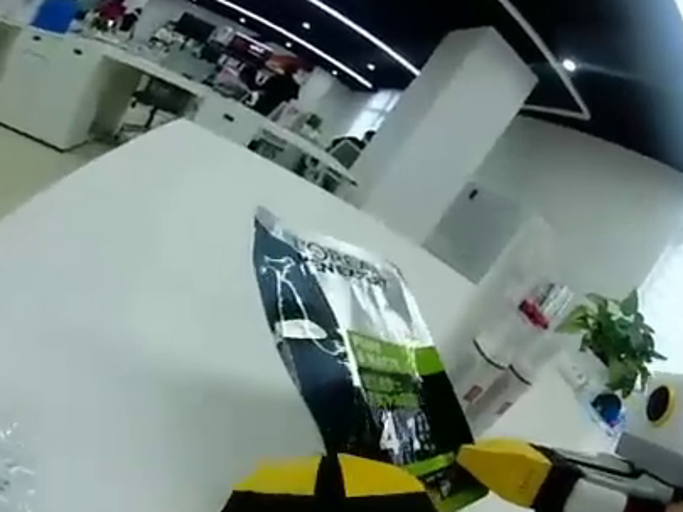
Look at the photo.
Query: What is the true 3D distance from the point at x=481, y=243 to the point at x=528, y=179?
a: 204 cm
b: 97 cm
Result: b
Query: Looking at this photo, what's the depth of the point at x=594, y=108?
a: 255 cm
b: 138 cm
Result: a
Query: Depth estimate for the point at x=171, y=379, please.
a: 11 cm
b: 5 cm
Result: a
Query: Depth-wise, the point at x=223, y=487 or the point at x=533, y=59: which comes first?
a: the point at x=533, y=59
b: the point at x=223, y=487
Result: b
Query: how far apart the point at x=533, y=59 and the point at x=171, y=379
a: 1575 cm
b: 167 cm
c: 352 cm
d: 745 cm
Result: c
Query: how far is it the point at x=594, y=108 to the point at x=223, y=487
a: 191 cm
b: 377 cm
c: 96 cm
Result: b
